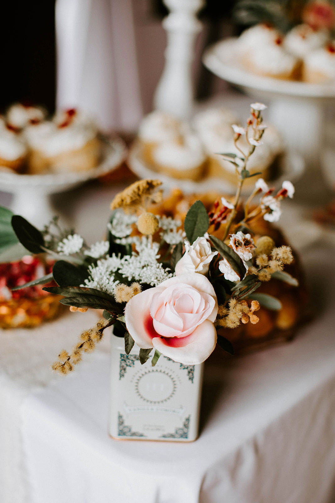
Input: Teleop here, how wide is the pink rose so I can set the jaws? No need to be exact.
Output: 7 centimeters.
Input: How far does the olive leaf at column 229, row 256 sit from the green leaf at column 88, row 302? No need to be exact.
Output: 12 centimeters.
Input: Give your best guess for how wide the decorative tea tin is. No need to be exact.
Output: 9 centimeters.
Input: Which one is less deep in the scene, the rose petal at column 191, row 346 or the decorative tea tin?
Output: The rose petal.
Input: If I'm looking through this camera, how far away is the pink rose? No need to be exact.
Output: 55 centimeters.
